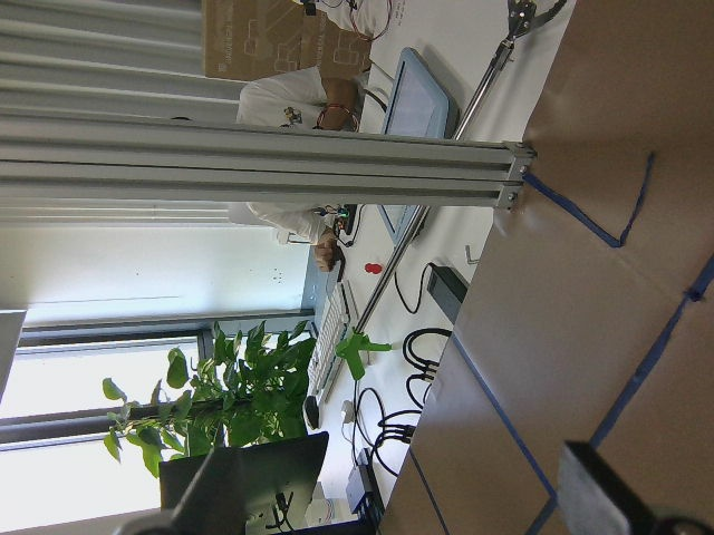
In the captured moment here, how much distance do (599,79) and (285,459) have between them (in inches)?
33.81

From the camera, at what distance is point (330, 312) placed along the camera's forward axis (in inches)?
53.47

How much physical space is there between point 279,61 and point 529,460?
8.496 feet

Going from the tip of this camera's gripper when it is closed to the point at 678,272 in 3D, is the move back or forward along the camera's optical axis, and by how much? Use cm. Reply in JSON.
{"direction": "forward", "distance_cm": 22.1}

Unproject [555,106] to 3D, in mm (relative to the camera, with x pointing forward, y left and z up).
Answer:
(494, -186, 154)

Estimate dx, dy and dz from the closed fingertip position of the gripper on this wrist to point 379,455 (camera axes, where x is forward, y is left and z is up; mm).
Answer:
(886, -30, -322)

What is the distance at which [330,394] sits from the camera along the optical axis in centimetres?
146.6

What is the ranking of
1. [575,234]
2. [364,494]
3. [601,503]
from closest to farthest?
[601,503]
[575,234]
[364,494]

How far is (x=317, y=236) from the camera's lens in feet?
5.188

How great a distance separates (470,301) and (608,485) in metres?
0.528

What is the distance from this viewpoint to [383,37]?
105.9 cm

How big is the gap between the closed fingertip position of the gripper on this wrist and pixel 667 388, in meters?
0.322

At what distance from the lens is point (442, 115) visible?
2.545 ft

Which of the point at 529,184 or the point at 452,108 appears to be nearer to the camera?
the point at 529,184

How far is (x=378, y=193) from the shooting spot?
0.486 meters

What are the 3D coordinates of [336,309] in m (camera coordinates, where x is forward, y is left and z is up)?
(1.304, 0.058, -0.105)

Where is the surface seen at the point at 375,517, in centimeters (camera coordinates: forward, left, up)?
(106.1, -3.3, -51.3)

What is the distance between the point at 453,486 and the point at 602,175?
456 mm

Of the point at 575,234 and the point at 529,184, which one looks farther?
the point at 529,184

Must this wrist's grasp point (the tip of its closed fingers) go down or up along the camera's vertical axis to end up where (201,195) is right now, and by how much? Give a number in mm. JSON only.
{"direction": "up", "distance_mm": 118}

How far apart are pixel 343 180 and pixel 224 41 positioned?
8.081ft

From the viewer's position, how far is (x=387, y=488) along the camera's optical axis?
3.426 feet

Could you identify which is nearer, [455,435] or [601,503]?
[601,503]

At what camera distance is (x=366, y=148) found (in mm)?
459

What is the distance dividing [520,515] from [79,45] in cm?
318.8

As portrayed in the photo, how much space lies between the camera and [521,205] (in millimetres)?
540

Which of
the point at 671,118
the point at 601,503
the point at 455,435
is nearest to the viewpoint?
the point at 601,503
